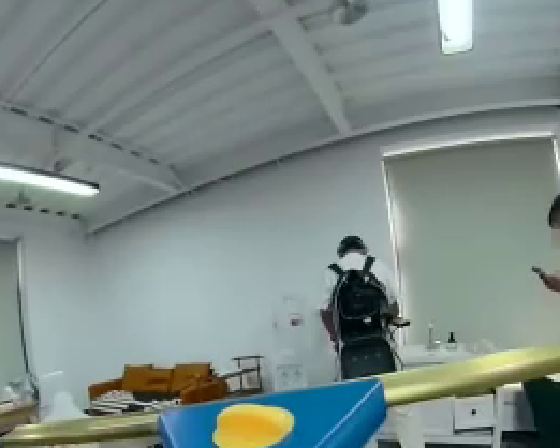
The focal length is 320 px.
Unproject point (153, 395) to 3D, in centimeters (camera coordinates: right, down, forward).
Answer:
(-149.7, 193.9, 324.0)

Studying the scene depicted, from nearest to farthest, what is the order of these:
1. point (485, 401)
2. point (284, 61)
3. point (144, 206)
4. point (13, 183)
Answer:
point (485, 401) < point (284, 61) < point (13, 183) < point (144, 206)

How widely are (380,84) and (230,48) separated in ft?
4.378

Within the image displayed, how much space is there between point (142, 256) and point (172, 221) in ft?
2.185

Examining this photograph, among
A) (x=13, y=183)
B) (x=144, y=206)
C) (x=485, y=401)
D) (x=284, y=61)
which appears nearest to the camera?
(x=485, y=401)

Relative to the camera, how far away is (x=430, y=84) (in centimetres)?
295.1

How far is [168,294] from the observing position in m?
3.959

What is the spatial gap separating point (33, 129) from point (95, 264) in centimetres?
276.3

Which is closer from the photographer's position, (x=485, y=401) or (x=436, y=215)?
(x=485, y=401)

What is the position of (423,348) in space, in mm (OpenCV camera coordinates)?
(1301, 1014, 2641)

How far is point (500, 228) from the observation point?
2786mm

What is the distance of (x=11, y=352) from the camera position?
10.568 feet

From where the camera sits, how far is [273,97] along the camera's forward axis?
9.800 feet

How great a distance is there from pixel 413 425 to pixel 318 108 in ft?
9.134

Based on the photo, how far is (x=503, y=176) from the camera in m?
2.899

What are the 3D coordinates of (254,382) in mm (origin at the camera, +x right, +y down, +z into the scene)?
(-256, 1665, 3162)

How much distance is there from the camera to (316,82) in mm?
2583

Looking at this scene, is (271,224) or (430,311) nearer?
(430,311)

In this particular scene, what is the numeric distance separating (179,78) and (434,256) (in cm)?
260.0

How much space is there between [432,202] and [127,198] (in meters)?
3.707

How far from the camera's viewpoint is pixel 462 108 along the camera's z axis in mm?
2894

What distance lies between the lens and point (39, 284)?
3.844 meters

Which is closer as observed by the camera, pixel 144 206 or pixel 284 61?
pixel 284 61
